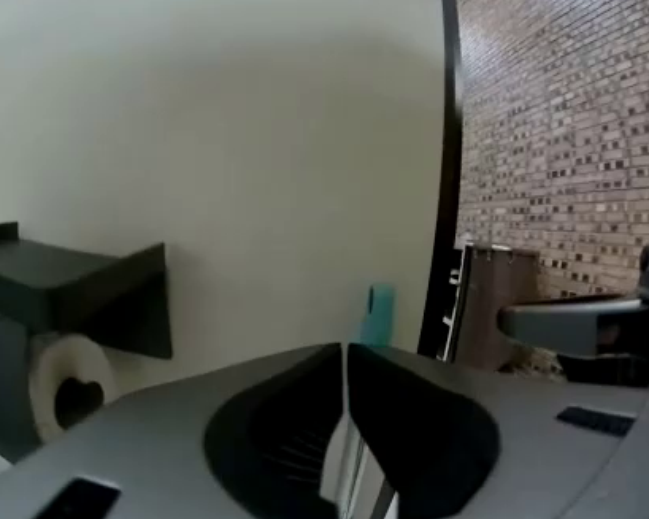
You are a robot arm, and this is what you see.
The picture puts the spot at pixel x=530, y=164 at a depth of 134.0 centimeters.
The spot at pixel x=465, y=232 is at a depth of 212.6 centimeters.
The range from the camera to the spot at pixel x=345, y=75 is 16.2 centimeters.
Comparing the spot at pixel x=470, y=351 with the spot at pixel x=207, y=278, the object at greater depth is the spot at pixel x=470, y=351.
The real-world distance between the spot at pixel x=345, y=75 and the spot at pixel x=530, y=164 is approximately 201.5 centimeters.
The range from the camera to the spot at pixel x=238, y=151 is 16.3 centimeters.
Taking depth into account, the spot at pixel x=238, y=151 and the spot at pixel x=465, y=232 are 245.2 centimeters apart.
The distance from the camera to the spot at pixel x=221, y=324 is 18.4 centimeters.
